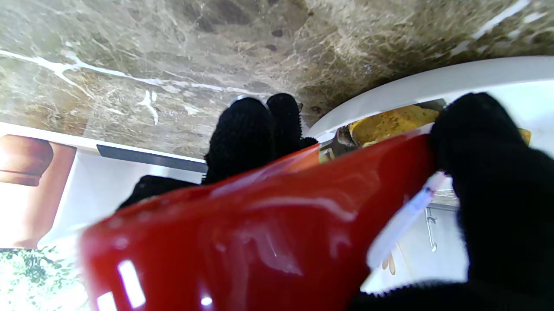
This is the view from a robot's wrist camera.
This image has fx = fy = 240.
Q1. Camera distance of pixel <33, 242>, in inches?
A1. That's 13.7 inches.

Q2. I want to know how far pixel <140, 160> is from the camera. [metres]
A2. 0.424 metres, roughly.

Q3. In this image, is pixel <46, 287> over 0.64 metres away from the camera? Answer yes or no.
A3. no

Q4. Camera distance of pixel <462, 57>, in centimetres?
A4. About 14.5 centimetres from the camera.

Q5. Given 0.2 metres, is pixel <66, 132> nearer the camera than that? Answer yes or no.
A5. no

